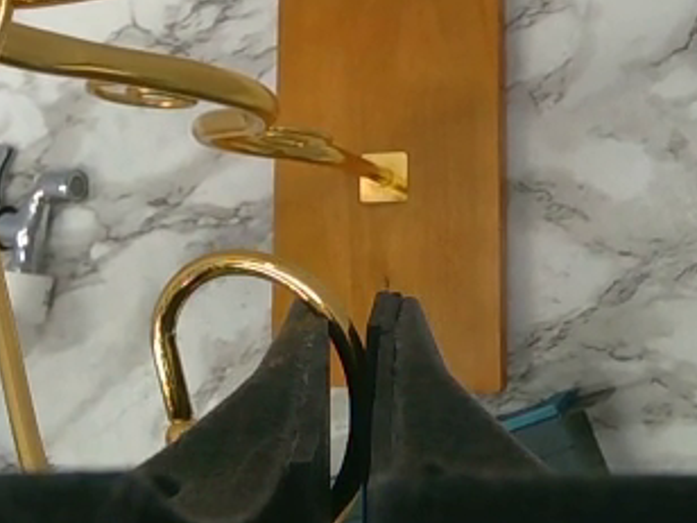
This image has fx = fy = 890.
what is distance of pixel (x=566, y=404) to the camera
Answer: Approx. 423 millimetres
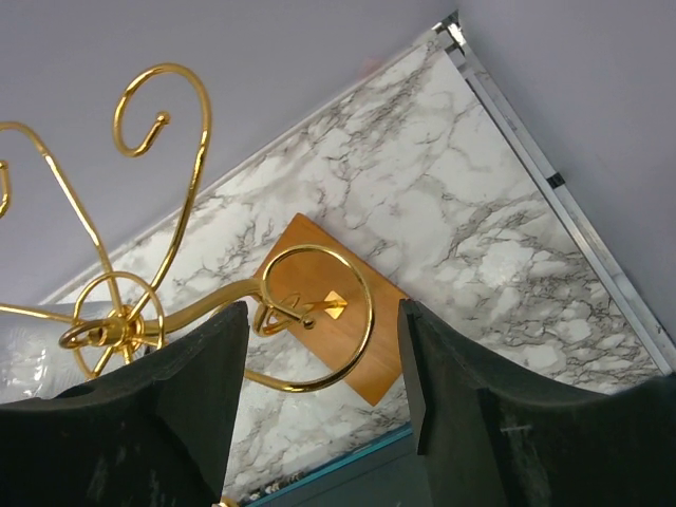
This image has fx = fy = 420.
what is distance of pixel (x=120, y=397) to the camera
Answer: Approx. 69 millimetres
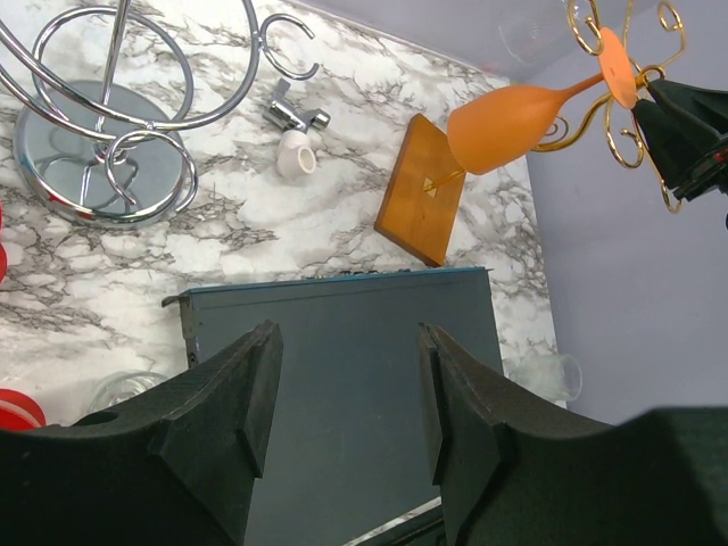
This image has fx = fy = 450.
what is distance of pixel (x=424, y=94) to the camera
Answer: Approx. 735 millimetres
